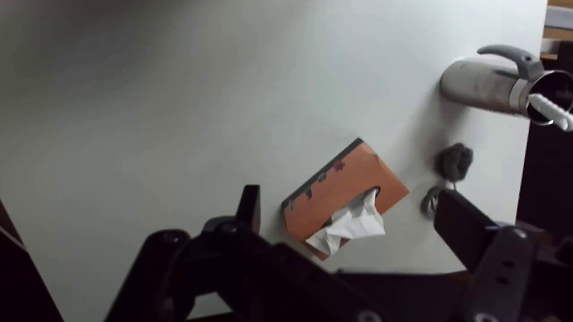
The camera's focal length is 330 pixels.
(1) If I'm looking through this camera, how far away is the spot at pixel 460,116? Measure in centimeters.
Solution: 75.7 cm.
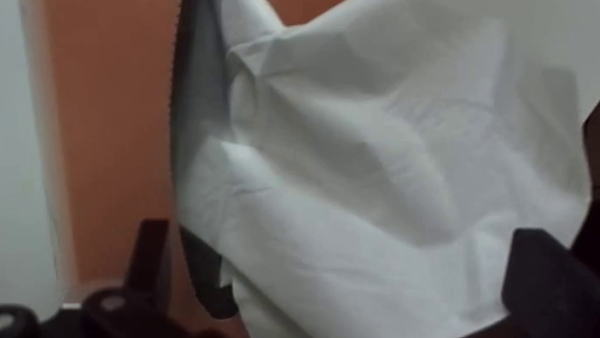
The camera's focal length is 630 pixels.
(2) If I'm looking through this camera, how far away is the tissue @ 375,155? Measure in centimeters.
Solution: 18.0 cm.
